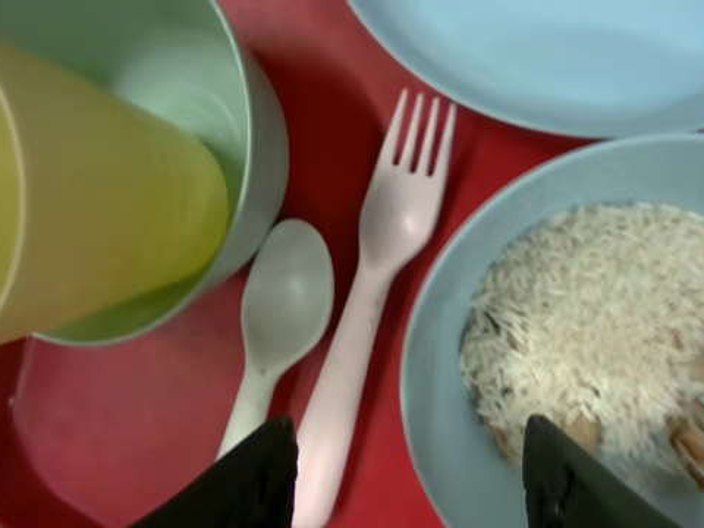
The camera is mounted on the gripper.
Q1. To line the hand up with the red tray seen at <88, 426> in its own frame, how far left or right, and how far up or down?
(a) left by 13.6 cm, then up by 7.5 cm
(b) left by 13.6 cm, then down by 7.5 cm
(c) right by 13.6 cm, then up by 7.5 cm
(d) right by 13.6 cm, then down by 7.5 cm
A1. (b)

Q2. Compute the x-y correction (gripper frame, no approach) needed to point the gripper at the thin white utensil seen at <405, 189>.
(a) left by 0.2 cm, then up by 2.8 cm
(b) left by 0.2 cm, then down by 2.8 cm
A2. (a)

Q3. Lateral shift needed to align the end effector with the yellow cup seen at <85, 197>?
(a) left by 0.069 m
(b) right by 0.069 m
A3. (a)

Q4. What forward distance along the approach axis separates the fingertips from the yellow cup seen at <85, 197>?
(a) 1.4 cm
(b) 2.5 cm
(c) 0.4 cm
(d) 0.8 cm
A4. (b)

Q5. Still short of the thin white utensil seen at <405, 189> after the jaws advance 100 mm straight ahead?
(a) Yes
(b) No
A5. (b)

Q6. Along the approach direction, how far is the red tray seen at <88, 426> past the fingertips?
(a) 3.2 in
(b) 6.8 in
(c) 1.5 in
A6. (a)

